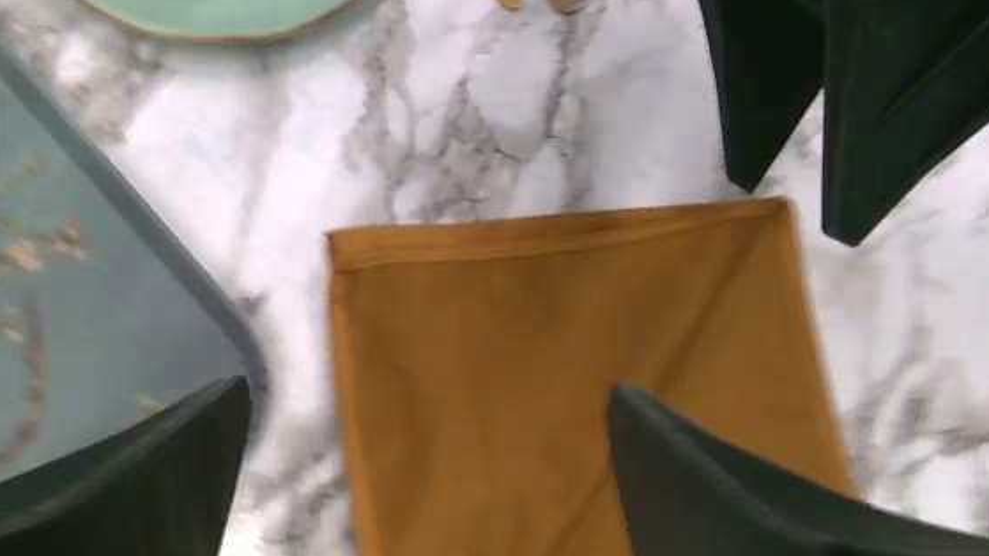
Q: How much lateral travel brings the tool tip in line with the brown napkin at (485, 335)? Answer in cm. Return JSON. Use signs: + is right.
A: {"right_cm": 2}
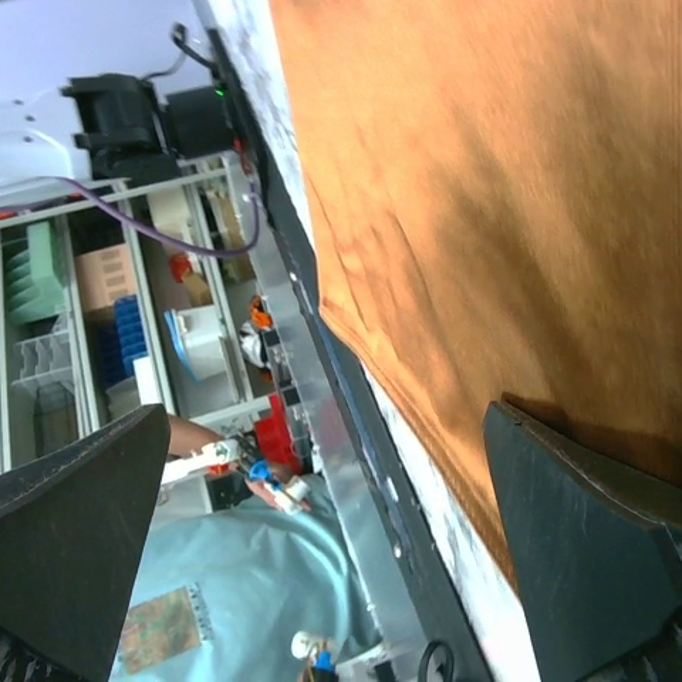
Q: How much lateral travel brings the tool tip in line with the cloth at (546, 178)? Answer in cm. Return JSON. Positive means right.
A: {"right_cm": 4}
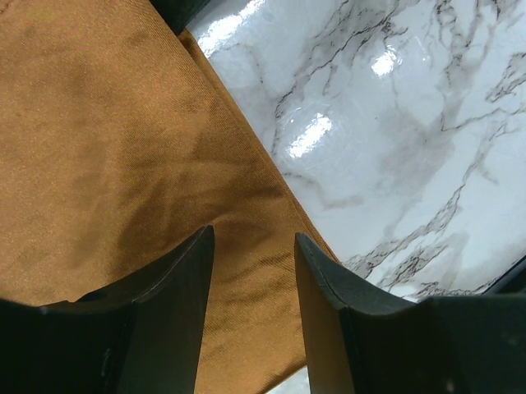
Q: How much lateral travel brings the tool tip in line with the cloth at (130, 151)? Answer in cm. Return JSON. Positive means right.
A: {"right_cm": -6}
